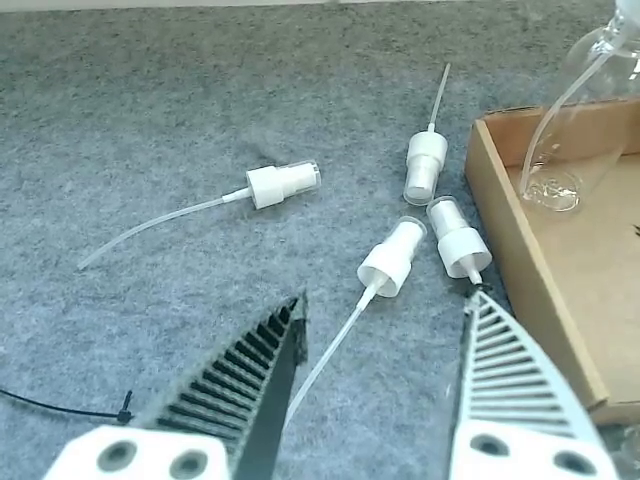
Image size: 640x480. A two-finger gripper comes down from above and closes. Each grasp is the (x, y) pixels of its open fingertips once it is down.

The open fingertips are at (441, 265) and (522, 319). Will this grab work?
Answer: No

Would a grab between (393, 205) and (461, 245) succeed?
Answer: No

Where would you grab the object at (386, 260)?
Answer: [[347, 259], [420, 303]]

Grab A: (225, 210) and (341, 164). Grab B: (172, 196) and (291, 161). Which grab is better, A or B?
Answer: A

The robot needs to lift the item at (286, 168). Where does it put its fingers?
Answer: [[272, 160], [296, 222]]

